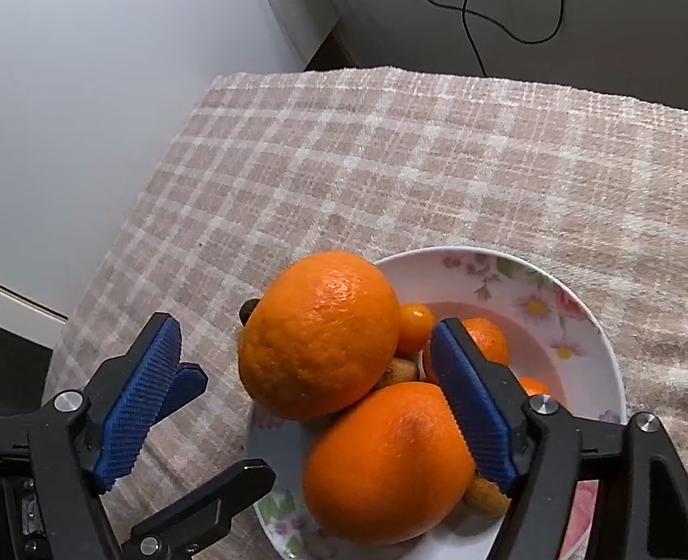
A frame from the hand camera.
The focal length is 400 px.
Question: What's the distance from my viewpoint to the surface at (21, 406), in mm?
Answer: 462mm from the camera.

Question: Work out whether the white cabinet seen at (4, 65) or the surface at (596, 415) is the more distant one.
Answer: The white cabinet seen at (4, 65), by depth.

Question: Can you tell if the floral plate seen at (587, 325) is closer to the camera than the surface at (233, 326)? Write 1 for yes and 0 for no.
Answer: 1

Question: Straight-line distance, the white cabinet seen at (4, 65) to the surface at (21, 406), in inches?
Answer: Estimated: 19.9in.

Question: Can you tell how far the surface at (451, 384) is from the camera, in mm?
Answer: 105mm from the camera.

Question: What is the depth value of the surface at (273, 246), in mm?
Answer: 283mm, roughly.

